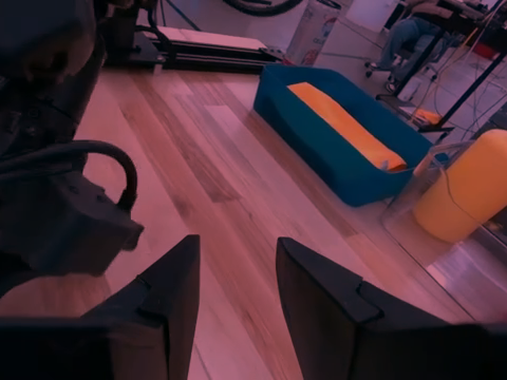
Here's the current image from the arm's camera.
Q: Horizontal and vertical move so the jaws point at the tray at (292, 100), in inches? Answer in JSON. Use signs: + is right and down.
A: {"right_in": 4.2, "down_in": -0.2}
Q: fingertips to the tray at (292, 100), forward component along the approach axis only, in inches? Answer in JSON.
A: {"answer_in": 15.6}
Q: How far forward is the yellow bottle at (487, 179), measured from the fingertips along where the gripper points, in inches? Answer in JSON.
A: {"answer_in": 10.7}
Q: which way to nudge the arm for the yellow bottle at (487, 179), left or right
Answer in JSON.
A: {"answer": "right"}
